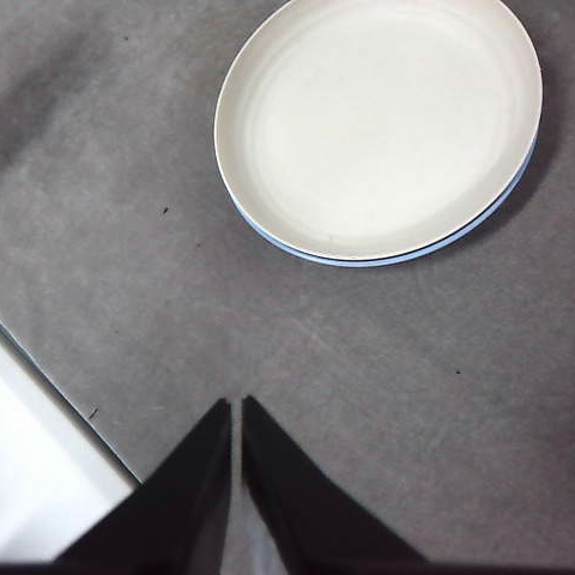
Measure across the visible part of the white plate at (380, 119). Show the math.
Real span: about 19.9 cm
Edge pixels: (215, 133), (537, 133)
Apparent span = 537 - 215 = 322 px
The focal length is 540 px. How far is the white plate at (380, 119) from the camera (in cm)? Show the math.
Distance from the camera = focal length * real span / apparent span = 540 * 19.9 / 322 = 33.4 cm
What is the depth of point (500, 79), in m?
0.34
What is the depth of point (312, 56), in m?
0.40
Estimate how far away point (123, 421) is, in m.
0.37
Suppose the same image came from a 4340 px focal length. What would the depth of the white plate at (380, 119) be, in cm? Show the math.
Distance from the camera = focal length * real span / apparent span = 4340 * 19.9 / 322 = 268.2 cm
